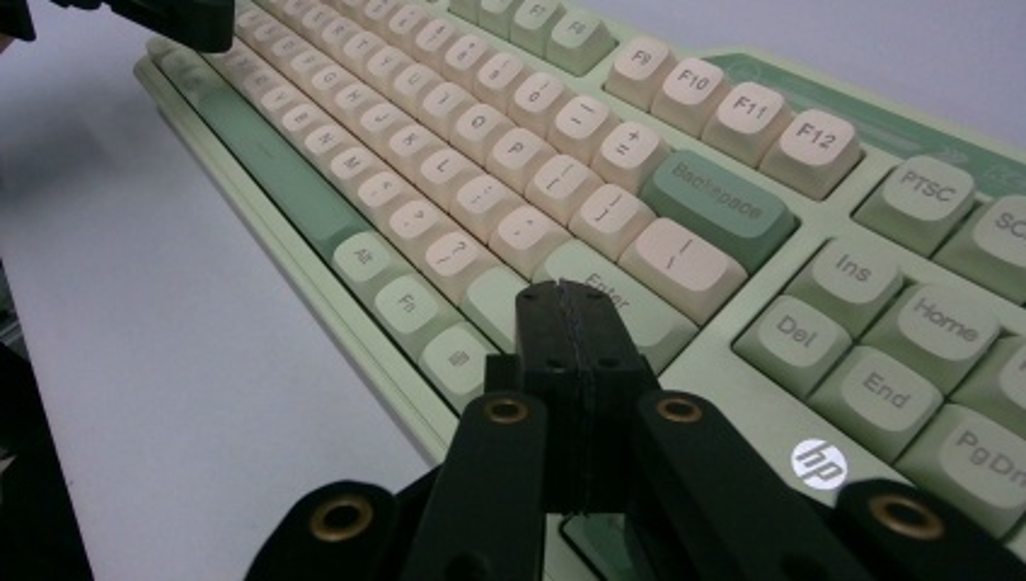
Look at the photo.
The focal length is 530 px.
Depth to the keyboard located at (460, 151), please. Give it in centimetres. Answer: 17 centimetres
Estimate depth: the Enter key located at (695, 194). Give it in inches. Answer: 5 inches
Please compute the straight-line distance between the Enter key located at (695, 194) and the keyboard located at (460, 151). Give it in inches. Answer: 3 inches
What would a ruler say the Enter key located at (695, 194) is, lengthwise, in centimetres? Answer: 4 centimetres
